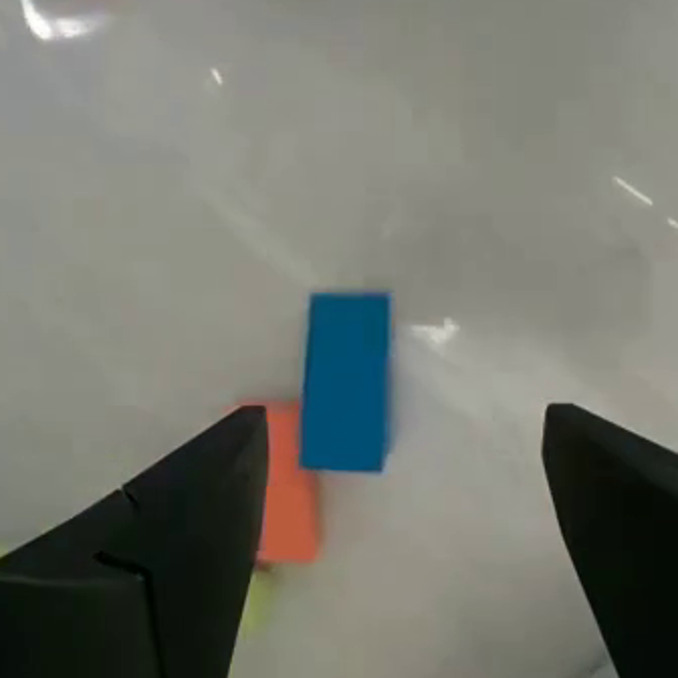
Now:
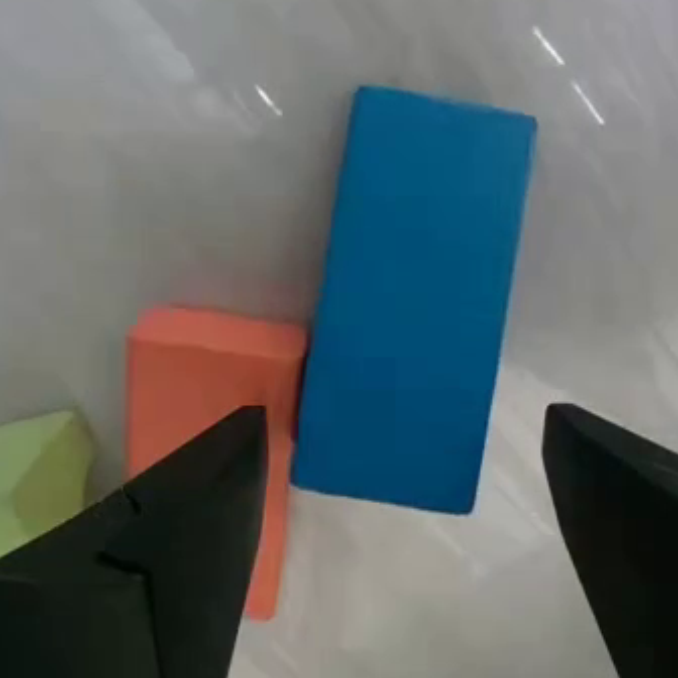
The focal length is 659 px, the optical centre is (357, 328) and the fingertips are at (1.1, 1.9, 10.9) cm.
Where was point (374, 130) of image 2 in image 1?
[319, 308]
